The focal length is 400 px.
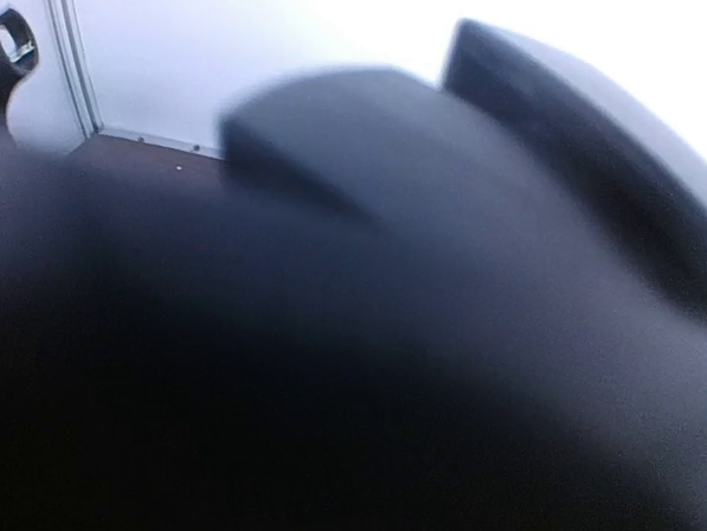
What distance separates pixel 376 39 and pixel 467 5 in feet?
0.289

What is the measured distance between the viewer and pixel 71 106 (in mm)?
468

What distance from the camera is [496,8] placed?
26.5cm

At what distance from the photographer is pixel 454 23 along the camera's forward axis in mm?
287

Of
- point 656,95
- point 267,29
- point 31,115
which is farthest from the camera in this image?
point 31,115

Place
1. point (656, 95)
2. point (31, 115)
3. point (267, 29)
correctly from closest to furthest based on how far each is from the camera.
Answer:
point (656, 95) < point (267, 29) < point (31, 115)

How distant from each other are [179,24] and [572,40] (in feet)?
1.313

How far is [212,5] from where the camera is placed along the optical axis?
0.342m

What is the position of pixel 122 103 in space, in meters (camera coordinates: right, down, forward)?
(-0.333, -0.232, 0.481)

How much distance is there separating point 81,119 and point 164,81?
7.32 inches

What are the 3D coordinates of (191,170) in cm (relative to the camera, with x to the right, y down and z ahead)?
(-18.1, -10.6, 41.6)

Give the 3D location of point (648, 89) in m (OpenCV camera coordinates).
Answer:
(0.248, -0.150, 0.253)

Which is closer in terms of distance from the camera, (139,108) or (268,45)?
(268,45)

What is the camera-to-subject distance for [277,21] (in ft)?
1.108

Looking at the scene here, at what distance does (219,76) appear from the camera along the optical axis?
403 millimetres

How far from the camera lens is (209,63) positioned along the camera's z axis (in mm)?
394

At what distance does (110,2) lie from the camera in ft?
1.207

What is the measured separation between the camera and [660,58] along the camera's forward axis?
0.756ft

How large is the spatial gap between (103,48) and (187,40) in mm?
164

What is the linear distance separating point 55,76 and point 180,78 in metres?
0.222

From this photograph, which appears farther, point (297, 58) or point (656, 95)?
point (297, 58)

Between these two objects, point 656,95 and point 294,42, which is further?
point 294,42

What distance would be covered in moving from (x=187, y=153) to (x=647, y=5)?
1.619ft
